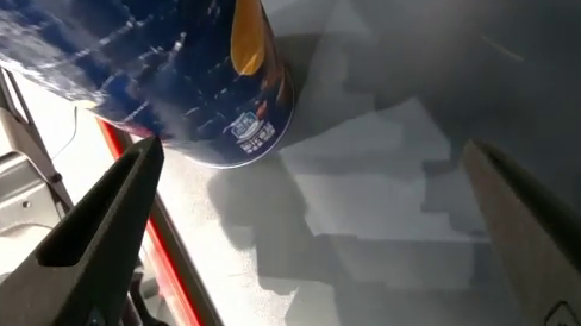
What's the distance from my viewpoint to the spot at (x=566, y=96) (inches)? approx. 6.8in
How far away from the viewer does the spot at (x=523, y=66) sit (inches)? approx. 7.0in
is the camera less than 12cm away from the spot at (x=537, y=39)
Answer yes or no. no
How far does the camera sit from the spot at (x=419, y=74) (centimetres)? approx. 18.5cm
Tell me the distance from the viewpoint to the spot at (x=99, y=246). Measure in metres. approx. 0.080m
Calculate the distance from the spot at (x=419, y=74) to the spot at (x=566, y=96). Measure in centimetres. approx. 6.4cm
